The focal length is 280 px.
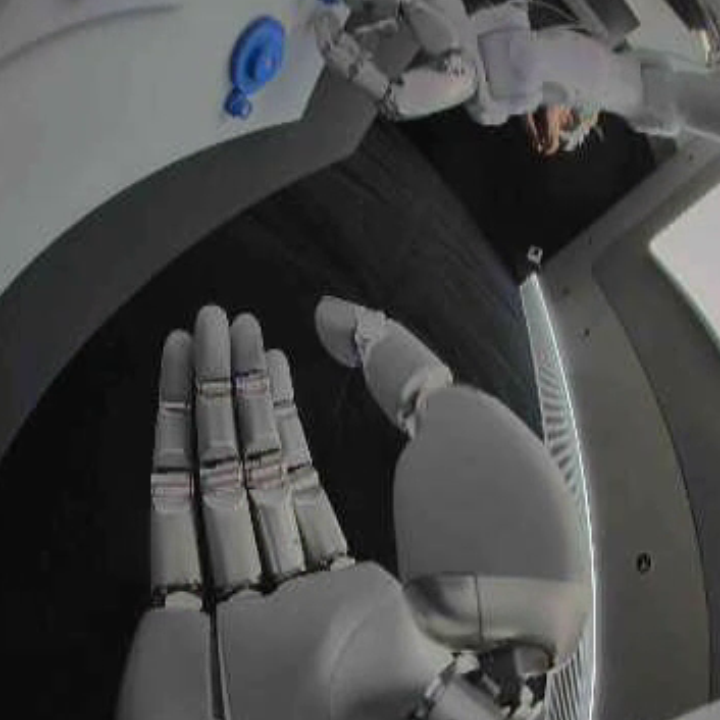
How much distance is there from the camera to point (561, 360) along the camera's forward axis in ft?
6.29

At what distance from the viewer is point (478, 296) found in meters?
1.81

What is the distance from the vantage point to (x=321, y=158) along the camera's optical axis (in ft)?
1.79

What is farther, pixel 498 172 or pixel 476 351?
pixel 498 172

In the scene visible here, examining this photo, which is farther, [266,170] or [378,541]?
[378,541]

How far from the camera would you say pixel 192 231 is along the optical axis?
0.957ft

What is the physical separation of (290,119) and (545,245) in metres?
3.38

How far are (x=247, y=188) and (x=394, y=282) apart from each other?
0.87m

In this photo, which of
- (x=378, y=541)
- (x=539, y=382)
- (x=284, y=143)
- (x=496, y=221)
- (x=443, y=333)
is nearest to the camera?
(x=284, y=143)

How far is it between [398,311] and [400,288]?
0.13 m

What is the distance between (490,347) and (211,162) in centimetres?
166.8

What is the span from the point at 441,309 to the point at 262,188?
111.4 cm

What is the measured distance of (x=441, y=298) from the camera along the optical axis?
1412 millimetres

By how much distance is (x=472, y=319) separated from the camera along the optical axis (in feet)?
5.16

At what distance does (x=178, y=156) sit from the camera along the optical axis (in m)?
0.19

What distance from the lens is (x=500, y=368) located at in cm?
159.8

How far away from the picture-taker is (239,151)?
0.28 metres

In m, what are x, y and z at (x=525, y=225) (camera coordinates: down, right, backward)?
(-1.271, 1.854, -2.686)

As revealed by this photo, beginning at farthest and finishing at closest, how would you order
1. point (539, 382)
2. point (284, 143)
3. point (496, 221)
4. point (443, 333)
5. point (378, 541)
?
point (496, 221)
point (539, 382)
point (443, 333)
point (378, 541)
point (284, 143)

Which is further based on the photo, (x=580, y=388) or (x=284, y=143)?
(x=580, y=388)

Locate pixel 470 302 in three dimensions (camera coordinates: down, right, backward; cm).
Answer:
(-30.1, 69.3, -165.3)

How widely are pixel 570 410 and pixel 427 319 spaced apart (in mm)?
1307

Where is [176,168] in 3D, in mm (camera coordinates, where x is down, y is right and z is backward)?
(-148, -167, -201)
